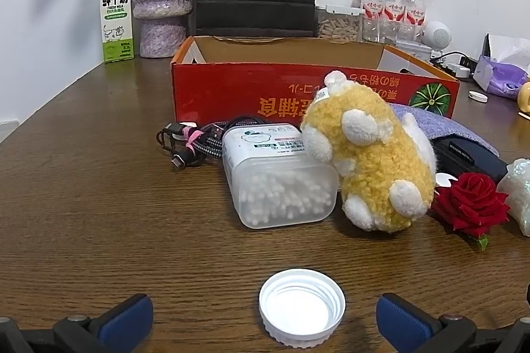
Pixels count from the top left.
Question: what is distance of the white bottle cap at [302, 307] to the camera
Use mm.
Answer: Roughly 169 millimeters

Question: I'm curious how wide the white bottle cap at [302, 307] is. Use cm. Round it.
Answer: Roughly 4 centimeters

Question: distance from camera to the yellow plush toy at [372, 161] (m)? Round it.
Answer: Roughly 0.20 meters

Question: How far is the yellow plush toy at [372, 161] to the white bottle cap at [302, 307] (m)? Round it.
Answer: Roughly 0.09 meters

